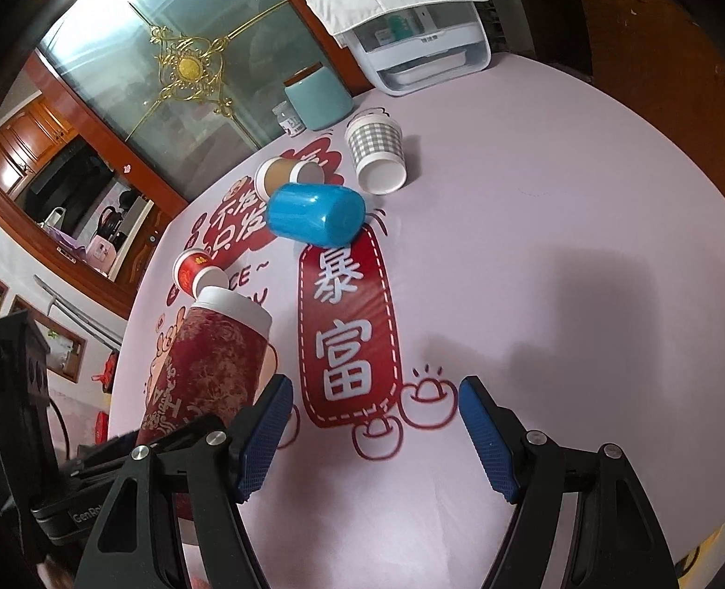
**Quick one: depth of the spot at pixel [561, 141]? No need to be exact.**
10 inches.

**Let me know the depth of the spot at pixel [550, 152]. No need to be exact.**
I'd estimate 10 inches.

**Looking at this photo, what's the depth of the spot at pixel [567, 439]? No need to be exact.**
Approximately 5 inches.

